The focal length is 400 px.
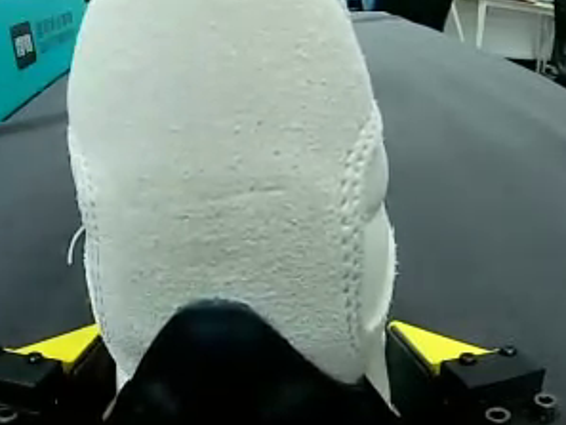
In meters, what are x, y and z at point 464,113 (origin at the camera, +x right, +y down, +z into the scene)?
(0.156, -0.081, 0.313)

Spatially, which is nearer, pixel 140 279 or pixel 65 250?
pixel 140 279

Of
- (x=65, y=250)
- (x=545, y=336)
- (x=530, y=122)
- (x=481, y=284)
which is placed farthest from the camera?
(x=530, y=122)

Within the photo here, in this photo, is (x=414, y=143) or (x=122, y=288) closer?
(x=122, y=288)

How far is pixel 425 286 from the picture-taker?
0.15 metres

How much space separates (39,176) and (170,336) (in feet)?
0.78

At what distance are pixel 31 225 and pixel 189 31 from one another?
0.19m

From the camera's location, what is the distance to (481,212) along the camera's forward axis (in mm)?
195

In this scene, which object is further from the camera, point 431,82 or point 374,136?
point 431,82

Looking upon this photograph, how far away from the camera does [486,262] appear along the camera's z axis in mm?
164

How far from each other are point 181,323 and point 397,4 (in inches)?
86.39

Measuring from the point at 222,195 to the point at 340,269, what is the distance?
0.92 inches

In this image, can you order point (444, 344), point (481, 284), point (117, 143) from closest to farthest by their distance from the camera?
point (117, 143) → point (444, 344) → point (481, 284)

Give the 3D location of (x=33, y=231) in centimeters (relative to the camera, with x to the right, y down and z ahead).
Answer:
(-13.5, 1.3, 19.0)

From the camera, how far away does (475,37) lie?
278.1 centimetres

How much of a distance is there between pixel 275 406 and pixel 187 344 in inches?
0.75

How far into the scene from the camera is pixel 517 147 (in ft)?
0.84

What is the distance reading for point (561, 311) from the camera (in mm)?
134

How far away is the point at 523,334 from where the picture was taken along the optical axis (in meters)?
0.13

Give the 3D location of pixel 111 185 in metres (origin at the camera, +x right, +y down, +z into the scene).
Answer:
(-0.028, -0.004, 0.062)

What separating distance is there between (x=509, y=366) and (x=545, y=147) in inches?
10.09

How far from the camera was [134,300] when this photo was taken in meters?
0.07

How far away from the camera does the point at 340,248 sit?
0.07 meters
